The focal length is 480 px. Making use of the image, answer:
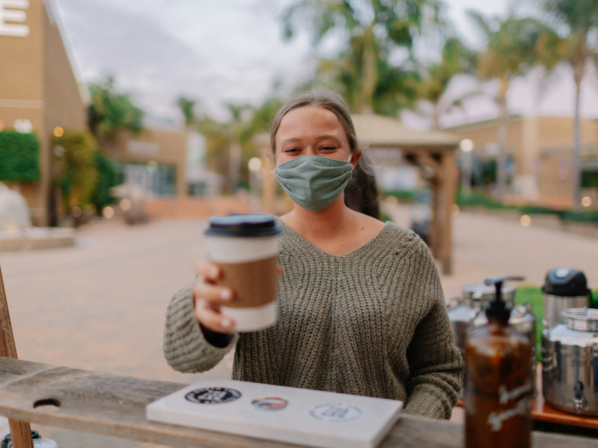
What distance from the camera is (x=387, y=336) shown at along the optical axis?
1412 millimetres

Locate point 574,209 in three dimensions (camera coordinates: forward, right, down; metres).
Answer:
(19.63, 11.33, -0.60)

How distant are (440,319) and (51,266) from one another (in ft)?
35.7

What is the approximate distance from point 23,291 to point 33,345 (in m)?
3.19

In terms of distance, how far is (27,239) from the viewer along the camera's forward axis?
1317 cm

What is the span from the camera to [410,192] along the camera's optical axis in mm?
42876

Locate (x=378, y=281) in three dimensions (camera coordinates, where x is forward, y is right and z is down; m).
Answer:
(1.45, 0.24, 0.17)

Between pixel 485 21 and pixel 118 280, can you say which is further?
pixel 485 21

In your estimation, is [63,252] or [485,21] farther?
[485,21]

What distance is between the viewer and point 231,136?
5133 centimetres

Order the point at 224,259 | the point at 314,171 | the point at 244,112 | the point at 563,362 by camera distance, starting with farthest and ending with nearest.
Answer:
the point at 244,112 → the point at 563,362 → the point at 314,171 → the point at 224,259

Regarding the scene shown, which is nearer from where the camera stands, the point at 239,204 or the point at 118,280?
the point at 118,280

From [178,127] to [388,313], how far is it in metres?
37.9

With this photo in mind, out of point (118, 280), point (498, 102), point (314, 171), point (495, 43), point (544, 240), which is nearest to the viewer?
point (314, 171)

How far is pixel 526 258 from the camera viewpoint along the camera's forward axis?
1128 centimetres

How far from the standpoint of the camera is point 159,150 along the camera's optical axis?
35.3 meters

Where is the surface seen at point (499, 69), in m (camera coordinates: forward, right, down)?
(22.74, 9.49, -7.32)

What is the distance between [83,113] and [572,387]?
30309mm

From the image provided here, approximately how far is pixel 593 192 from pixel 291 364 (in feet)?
94.2

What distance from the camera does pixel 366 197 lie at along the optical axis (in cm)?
345

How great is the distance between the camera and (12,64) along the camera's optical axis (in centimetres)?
1069

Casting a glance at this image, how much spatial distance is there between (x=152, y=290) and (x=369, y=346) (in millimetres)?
7394

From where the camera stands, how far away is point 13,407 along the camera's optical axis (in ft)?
3.57
